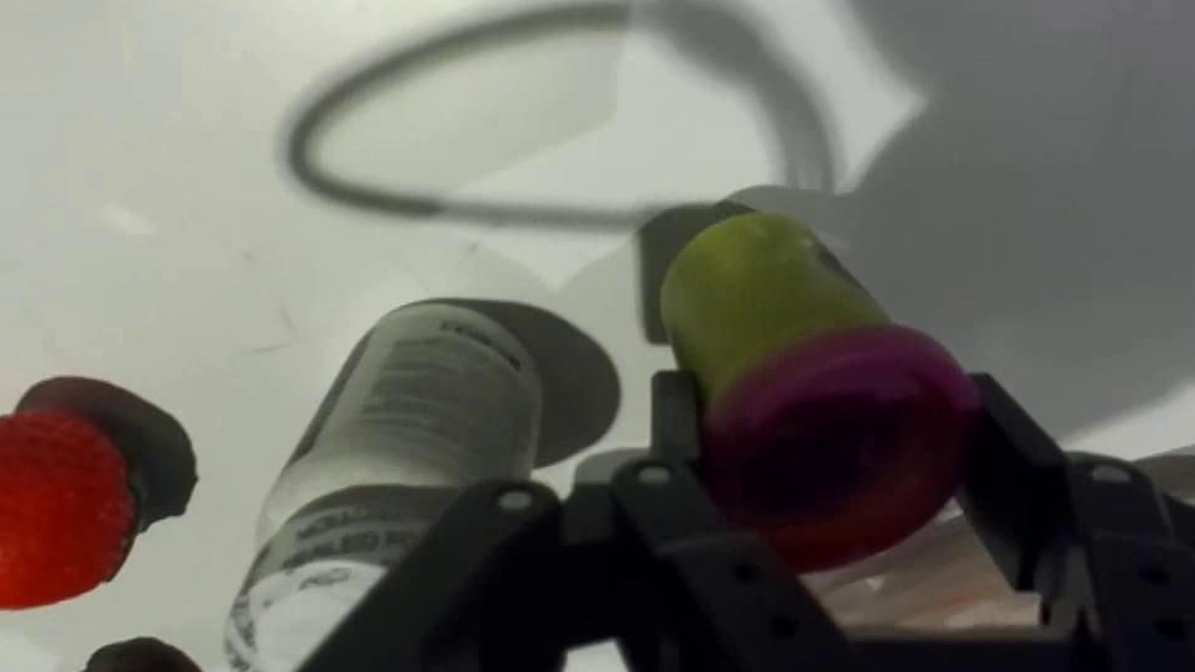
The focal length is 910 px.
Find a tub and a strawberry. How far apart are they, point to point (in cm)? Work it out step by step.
Tub: at (773, 311), depth ≈ 15.5 cm
Strawberry: at (6, 508), depth ≈ 19.1 cm
Gap in the image plane ≈ 16.2 cm
Depth gap = 19.1 - 15.5 = 3.6 cm
Total distance = sqrt(gap in the image plane^2 + depth gap^2) = sqrt(16.2^2 + 3.6^2) = 16.6 cm
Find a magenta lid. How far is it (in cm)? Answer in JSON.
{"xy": [843, 448], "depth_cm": 14.8}
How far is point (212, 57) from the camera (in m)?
0.184
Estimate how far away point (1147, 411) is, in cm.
22.8
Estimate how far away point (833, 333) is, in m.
0.144
